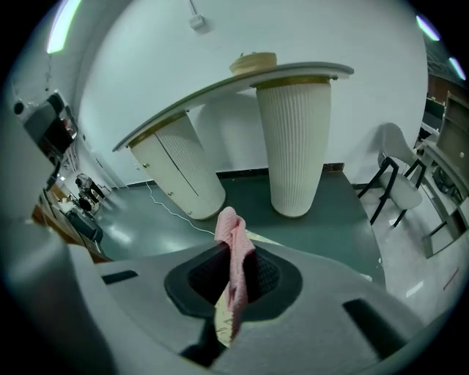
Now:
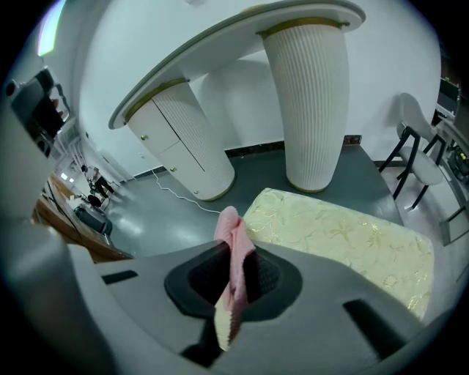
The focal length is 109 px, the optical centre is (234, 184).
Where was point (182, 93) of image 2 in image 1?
[182, 128]
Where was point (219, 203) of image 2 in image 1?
[210, 223]
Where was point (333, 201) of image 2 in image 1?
[312, 225]
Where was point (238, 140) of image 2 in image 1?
[230, 164]
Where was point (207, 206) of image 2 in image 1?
[199, 226]
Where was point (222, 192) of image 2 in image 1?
[213, 213]
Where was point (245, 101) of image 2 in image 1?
[238, 131]
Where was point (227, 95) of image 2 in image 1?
[222, 124]
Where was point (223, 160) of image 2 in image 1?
[215, 184]
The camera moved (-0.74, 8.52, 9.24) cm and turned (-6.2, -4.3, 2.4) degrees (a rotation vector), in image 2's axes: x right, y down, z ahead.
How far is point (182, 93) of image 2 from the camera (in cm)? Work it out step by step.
Match in image 1: (182, 128)
Lens distortion: too large to triangulate
Estimated depth ≈ 40.2 cm
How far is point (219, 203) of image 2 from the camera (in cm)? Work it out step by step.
Match in image 1: (210, 223)
Lens distortion: small
With the camera's turn undone = (210, 223) rotated by (6.2, 4.3, -2.4) degrees = (220, 210)
Shift in y = 210 − 203 = 7 px, too small to triangulate
Estimated depth ≈ 77.6 cm
